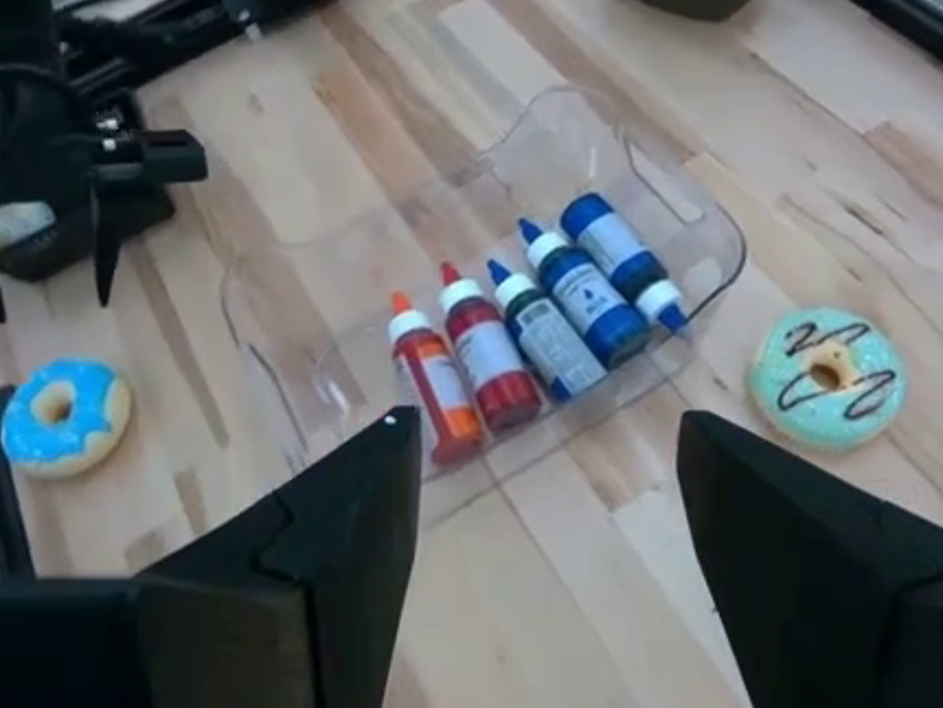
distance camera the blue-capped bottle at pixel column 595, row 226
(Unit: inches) 18.3 in.
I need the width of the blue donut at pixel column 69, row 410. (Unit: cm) Around 8.2 cm across.
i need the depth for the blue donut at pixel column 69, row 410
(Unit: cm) Depth: 48.2 cm.
